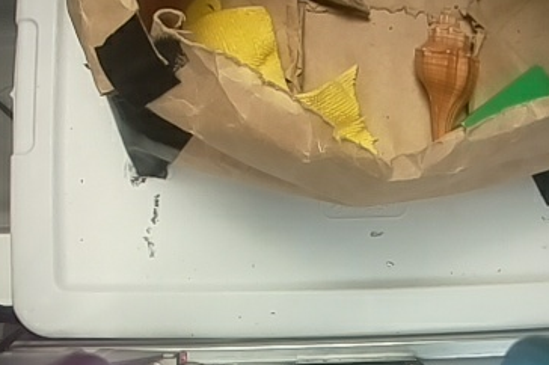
(1) Going by the picture, should the seashell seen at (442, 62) be shifted left or right to make it less off-centre?
Solution: left
(2) Which side of the photo is the seashell not on, right or left?
Solution: left
(3) Pushing it away from the image centre, which direction does the white tray seen at (184, 255) go: left or right?
Solution: left
(4) Where, right or left, would the white tray seen at (184, 255) be in a left-right mirrored copy of the picture?
Solution: right
(5) Would the green block seen at (525, 85) be in the half of this photo touching the neighbouring image if the neighbour went on the right?
Solution: yes
